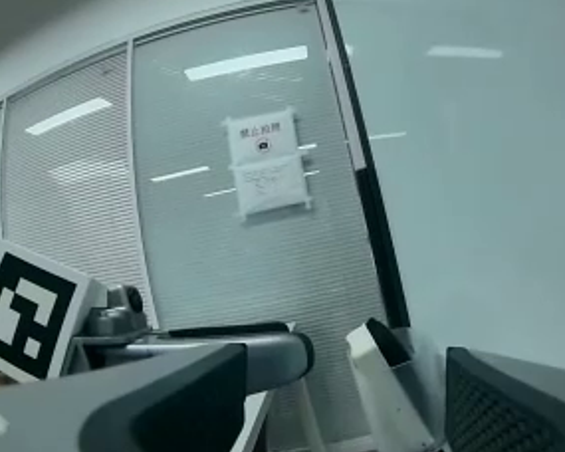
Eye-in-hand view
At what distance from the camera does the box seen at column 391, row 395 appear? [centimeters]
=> ~20.5cm
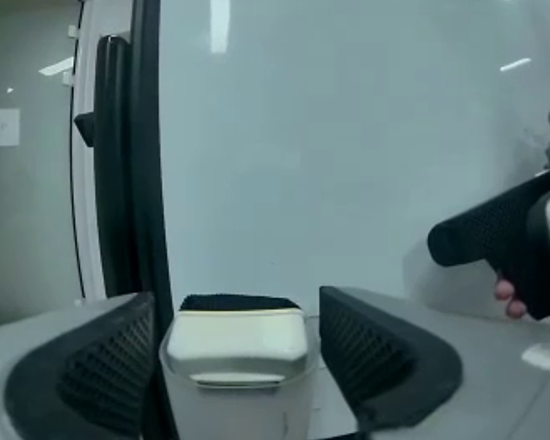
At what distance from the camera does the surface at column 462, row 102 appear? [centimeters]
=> ~15.9cm
